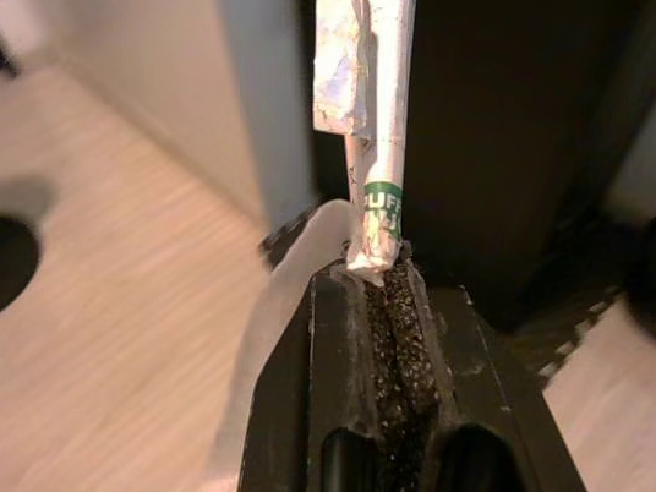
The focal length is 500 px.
the surface at (70, 294) camera distance:
1025 mm
camera depth of the surface at (394, 58):
92 mm
est. distance the rolled white wrapper at (370, 97) to the surface at (163, 285):
992 mm
the rolled white wrapper at (370, 97) depth estimate:
91 mm
measured depth of the surface at (293, 428):
61 mm
the surface at (152, 247)-the surface at (616, 249) closer to camera:
the surface at (616, 249)
measured depth of the surface at (163, 285):
1015 mm
camera range to the surface at (37, 256):
1067 mm
